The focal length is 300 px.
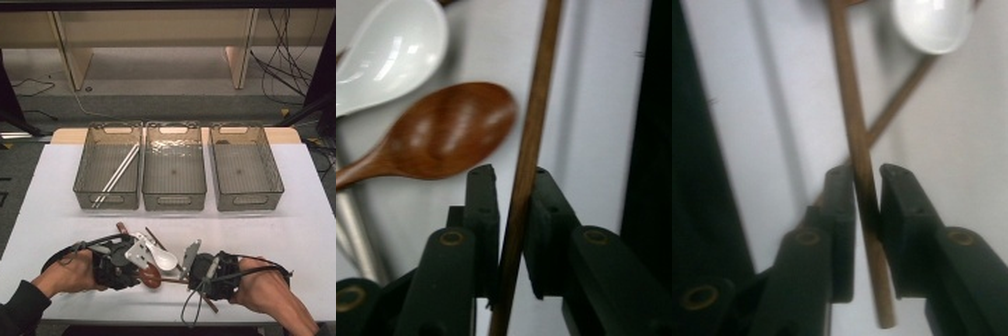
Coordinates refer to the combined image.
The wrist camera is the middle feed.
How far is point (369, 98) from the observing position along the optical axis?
0.144 m

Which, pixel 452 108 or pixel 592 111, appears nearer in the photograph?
pixel 452 108

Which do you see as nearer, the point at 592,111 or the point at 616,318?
the point at 616,318

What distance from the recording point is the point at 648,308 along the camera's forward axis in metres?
0.052

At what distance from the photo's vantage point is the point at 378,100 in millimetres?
144

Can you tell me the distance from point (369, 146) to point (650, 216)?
6.86 inches

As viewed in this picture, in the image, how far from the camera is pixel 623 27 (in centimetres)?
16.2

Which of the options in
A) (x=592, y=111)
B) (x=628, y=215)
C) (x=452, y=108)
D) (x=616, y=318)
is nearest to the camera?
(x=616, y=318)

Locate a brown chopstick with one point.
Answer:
[527, 156]

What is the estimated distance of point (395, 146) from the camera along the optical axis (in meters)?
0.138

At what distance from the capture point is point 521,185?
0.291ft

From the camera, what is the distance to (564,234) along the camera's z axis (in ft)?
0.253

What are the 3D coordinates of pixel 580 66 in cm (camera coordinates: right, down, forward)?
(3.9, -5.3, 16.1)

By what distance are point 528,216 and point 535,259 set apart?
0.013m

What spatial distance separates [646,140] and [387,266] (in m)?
0.173

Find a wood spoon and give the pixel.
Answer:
(437,136)

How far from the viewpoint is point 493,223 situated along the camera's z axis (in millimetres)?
77

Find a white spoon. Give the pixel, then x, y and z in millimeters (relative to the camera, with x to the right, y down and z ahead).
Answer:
[373, 59], at (-64, -53, 143)

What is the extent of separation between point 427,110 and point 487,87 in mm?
30

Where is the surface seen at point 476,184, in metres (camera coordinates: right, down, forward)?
(-0.009, 0.005, 0.096)
